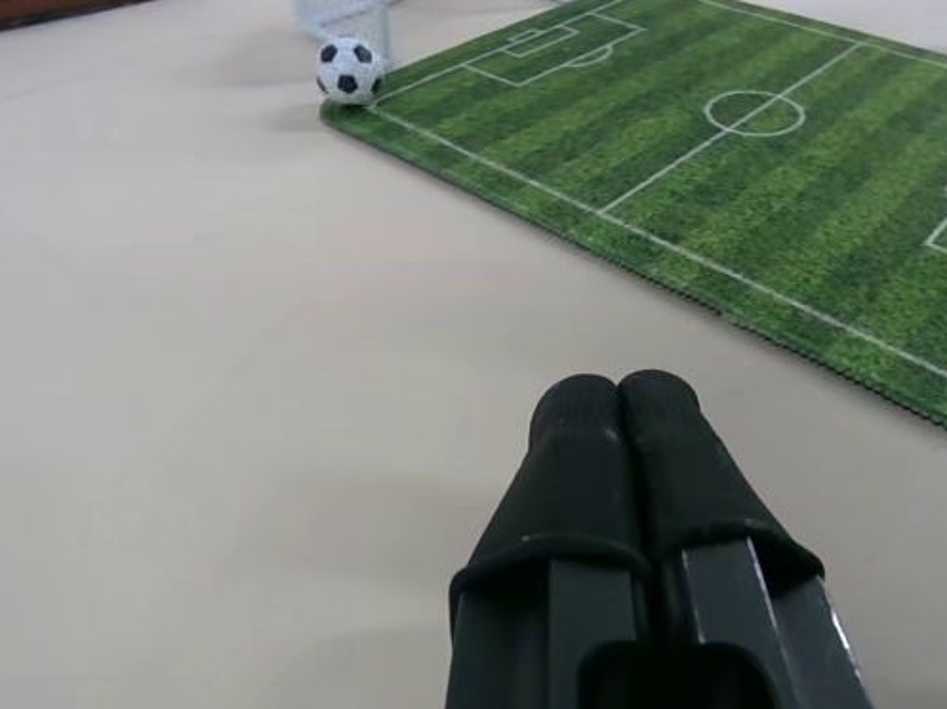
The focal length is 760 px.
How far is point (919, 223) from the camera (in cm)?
20.7
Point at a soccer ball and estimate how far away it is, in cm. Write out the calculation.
Location: (351, 75)
Edge pixels: (345, 104), (356, 38)
Span in the image = √((356 - 345)² + (104 - 38)²) = 67 px
Actual span ≈ 2.2 cm
Distance = focal length · actual span / span in the image = 760 · 2.2 / 67 = 25.0 cm
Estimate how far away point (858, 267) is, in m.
0.19
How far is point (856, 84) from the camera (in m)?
0.27
